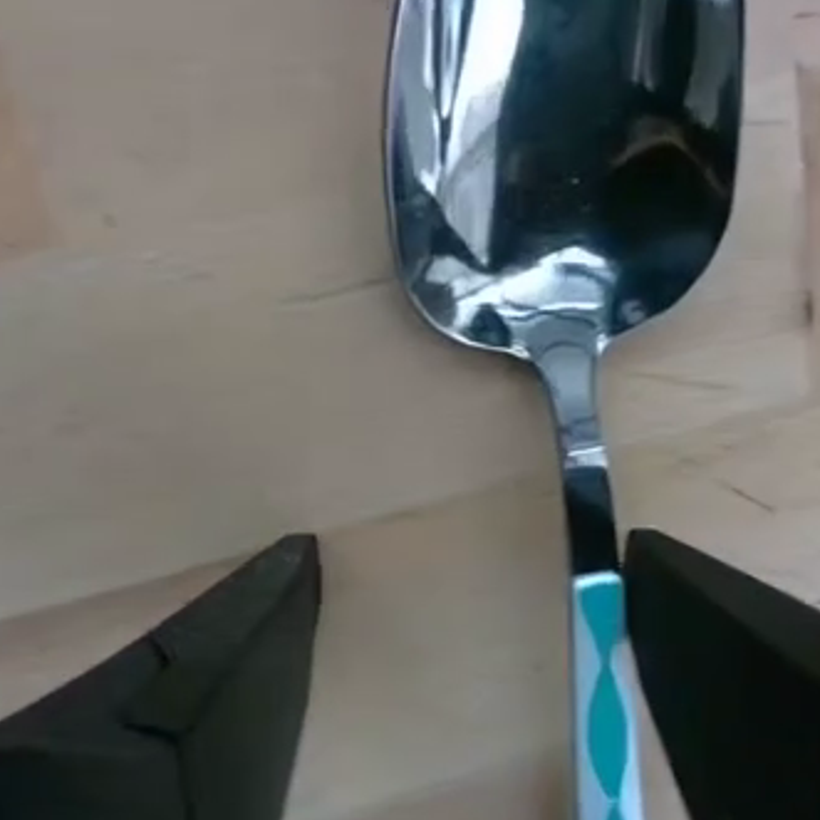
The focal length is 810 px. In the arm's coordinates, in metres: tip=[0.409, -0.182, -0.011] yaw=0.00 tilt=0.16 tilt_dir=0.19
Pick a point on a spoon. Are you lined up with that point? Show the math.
Spoon: pixel (568, 196)
Where the gripper would land: (465, 554)
Error right in the picture ≈ 0.010 m
Error up in the picture ≈ 0.049 m
Picture right, in the arm's axes = (cos(yaw), sin(yaw)) = (cos(0.00), sin(0.00)) = (1.000, 0.000)
Picture up, in the arm's axes = (-sin(yaw), cos(yaw)) = (0.000, 1.000)
Move = error right × picture right + error up × picture up = 0.010 × (1.000, 0.000) + 0.049 × (0.000, 1.000) = (0.010, 0.049) m
Goal = tip + move = (0.409, -0.182) + (0.010, 0.049) = (0.419, -0.133) m
Distance to move = √(0.010² + 0.049²) = 0.050 m
Lined up (within 0.02 m)? 0.050 ≥ 0.02, so no
